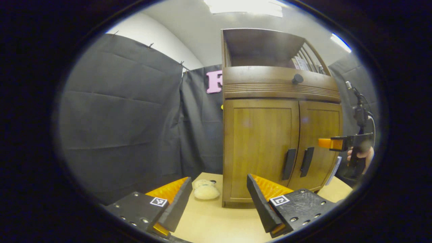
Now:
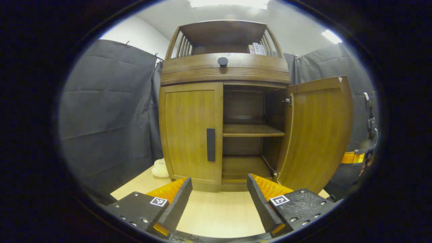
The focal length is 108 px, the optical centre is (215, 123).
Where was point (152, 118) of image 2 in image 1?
[182, 133]
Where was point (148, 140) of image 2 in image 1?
[177, 156]
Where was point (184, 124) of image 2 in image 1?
[259, 144]
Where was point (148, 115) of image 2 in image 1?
[178, 130]
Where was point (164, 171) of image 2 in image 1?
[209, 193]
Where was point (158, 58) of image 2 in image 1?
[184, 68]
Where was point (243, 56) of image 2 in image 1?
[305, 75]
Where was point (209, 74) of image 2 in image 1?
[284, 90]
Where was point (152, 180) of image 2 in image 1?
[195, 204]
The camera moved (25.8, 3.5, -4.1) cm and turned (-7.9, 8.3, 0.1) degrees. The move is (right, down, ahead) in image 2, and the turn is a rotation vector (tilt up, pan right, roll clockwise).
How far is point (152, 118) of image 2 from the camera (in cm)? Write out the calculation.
Same point in image 1: (182, 133)
Lens distortion: too large to triangulate
Depth by eye ≈ 129.0 cm
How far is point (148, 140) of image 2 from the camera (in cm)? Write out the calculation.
Same point in image 1: (177, 156)
Lens distortion: too large to triangulate
Depth by eye ≈ 122.2 cm
